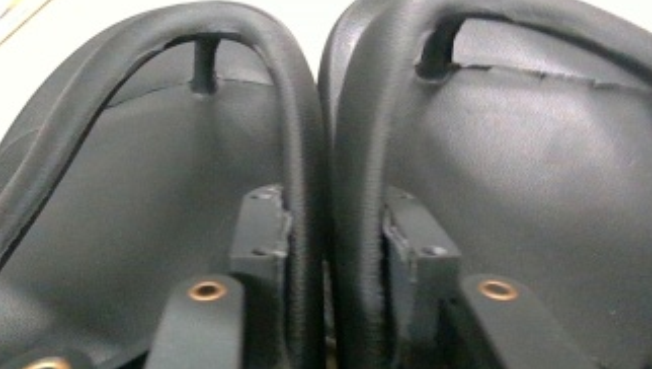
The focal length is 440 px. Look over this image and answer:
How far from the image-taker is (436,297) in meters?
0.07

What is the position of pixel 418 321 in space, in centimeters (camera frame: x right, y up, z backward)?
(1.5, -2.3, -7.3)

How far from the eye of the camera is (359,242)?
3.39 inches

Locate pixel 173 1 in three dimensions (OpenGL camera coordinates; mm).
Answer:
(-93, 111, -263)

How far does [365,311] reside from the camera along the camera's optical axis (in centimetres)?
8.1

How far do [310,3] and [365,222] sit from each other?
7.59 inches

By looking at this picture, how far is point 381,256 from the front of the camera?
84 mm

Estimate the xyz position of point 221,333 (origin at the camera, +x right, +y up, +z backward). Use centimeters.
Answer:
(-1.4, -2.1, -5.9)

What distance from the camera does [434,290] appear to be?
73 millimetres

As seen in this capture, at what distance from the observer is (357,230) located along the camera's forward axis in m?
0.09

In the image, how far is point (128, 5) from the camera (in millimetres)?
266

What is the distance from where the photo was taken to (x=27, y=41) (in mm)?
258

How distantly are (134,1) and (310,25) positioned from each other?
0.392 ft

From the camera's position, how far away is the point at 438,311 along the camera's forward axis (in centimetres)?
7.3
